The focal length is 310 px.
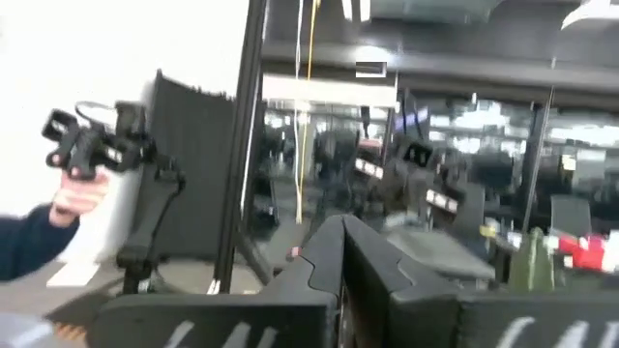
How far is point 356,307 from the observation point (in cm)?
8.4

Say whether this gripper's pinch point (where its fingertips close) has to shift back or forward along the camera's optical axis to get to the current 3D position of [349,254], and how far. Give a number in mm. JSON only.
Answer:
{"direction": "back", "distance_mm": 24}

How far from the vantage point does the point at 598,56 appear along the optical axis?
10.960 ft

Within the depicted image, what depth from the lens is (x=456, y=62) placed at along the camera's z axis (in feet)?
11.61

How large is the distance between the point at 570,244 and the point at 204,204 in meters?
3.20

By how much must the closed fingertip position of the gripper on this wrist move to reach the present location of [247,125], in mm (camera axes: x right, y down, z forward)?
(-173, -137, 636)

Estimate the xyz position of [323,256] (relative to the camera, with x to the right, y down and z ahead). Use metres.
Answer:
(0.002, 0.019, 0.073)

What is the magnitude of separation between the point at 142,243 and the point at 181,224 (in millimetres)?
2568

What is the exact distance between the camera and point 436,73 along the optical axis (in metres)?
3.60

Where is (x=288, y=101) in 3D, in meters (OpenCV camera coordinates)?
(-0.330, -0.895, 3.850)

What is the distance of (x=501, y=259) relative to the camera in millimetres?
2421

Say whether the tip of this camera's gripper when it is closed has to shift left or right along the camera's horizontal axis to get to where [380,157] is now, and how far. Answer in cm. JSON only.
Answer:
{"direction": "right", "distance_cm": 10.2}

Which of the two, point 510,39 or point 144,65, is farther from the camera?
point 510,39

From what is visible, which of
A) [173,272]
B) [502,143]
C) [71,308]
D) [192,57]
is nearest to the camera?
[71,308]

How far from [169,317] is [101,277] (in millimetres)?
3203

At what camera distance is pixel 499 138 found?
3675 mm

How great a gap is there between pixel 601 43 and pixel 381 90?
92.06 inches

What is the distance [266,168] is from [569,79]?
3575 mm

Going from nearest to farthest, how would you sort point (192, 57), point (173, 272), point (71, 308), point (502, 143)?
point (71, 308) < point (173, 272) < point (192, 57) < point (502, 143)

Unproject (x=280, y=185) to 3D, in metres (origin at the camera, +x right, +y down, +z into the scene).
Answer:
(-0.437, 0.128, 3.969)

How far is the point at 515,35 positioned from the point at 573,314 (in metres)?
4.33

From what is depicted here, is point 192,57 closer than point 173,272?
No

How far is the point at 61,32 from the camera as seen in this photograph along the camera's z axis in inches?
92.91

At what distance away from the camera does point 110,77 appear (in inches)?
103.84

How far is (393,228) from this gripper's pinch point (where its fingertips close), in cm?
138.5

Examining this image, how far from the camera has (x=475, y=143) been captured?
372.1 centimetres
